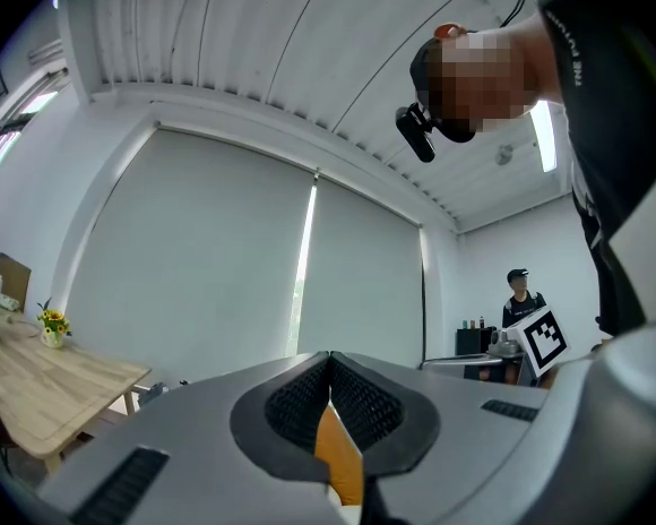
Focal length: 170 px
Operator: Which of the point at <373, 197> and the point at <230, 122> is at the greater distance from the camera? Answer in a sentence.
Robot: Of the pair the point at <373, 197> and the point at <230, 122>, the one farther out is the point at <373, 197>.
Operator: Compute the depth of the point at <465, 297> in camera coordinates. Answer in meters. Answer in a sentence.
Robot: In camera coordinates, the point at <465, 297> has a depth of 2.29 metres.
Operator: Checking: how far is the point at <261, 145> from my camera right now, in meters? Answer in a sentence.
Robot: Measured from the camera, the point at <261, 145> is 1.36 metres away.
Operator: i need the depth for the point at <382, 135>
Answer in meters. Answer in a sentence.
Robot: The z-distance from the camera to the point at <382, 135> is 1.47 metres.
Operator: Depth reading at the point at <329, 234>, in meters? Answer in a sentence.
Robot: Relative to the camera, the point at <329, 234> sits at a depth of 1.55 metres.
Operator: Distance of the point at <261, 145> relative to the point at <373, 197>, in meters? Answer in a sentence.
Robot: A straight line from the point at <373, 197> to the point at <261, 145> would be 1.33 metres long.
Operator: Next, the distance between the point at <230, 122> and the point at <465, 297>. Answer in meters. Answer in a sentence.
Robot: A straight line from the point at <230, 122> to the point at <465, 297> would be 3.76 metres long.
